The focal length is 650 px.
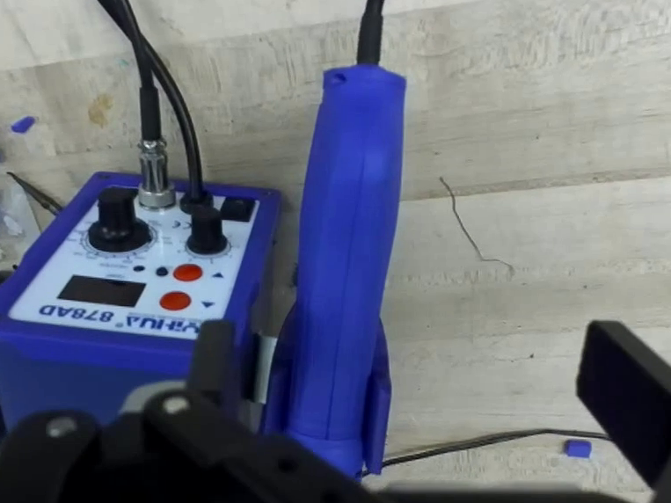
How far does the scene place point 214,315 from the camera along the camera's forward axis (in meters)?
0.241

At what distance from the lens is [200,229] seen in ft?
0.898

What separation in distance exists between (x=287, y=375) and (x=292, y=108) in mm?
132

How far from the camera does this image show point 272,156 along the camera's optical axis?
330 millimetres

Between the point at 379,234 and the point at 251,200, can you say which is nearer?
the point at 379,234

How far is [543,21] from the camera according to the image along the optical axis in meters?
0.292

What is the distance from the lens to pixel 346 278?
0.246 metres

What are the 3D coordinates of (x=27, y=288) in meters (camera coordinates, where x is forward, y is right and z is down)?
(0.243, -0.120, 0.015)

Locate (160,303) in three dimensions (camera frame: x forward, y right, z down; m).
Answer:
(0.244, -0.068, 0.020)

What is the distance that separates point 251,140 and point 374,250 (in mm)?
112

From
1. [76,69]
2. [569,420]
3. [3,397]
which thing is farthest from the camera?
[569,420]

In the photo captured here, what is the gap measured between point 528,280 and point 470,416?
0.105 m

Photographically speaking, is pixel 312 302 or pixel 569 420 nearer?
pixel 312 302

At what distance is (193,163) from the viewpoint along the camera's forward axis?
12.01 inches

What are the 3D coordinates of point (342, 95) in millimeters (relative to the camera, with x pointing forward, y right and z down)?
(241, 2, -57)

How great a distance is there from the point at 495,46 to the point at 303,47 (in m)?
0.086

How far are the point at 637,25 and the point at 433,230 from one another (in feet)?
0.421

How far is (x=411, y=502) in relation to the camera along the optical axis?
93mm

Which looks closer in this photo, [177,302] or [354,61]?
[177,302]

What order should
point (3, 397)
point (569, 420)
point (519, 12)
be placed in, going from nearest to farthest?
point (3, 397) → point (519, 12) → point (569, 420)

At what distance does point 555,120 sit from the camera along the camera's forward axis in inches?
12.35

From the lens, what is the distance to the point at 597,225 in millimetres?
340

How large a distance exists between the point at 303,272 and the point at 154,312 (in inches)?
2.34
